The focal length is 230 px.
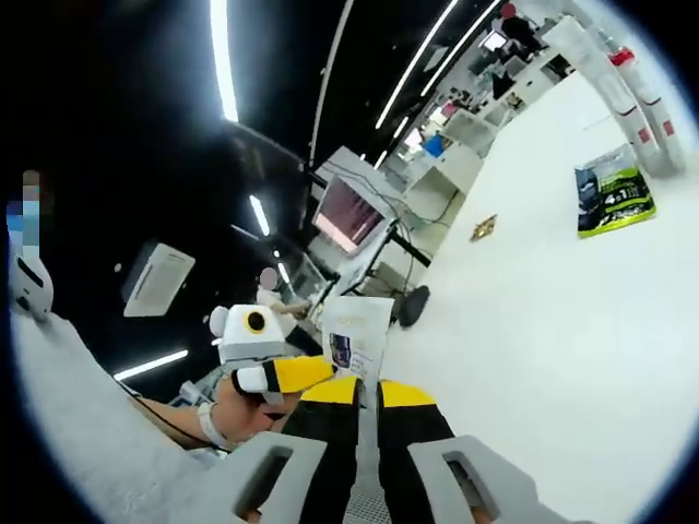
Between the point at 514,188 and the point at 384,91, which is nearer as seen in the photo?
the point at 514,188

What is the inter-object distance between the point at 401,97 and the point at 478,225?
5.711m

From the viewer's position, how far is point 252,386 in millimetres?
159

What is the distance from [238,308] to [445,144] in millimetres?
2985

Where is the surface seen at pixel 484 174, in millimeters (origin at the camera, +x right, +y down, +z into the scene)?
(392, -328, 636)

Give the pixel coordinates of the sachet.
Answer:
[355, 336]

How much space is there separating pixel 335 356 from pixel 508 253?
0.957 ft

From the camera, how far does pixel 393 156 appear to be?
5.023 m

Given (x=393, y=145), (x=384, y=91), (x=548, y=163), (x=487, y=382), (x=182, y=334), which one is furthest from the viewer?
(x=393, y=145)

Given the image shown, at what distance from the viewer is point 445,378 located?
258 millimetres

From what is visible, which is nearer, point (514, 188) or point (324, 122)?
point (514, 188)

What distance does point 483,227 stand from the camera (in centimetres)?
42.9

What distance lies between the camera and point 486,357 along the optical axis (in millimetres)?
220

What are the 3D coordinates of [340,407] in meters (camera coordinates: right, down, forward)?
(-0.009, 0.051, 0.077)

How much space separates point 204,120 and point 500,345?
252.5 cm

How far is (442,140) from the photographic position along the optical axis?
242.8cm

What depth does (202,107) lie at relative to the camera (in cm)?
125.0

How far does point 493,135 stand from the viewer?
139.5 centimetres
